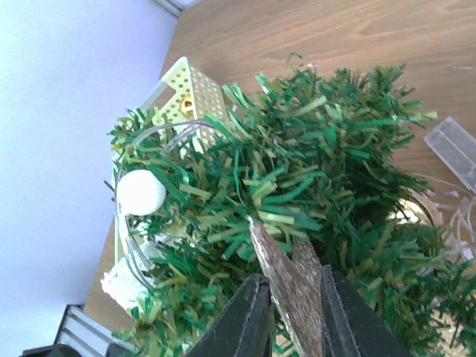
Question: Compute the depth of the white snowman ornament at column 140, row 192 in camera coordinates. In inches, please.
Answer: Its depth is about 4.8in.

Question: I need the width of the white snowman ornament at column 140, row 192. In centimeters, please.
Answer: That'd be about 1.6cm.

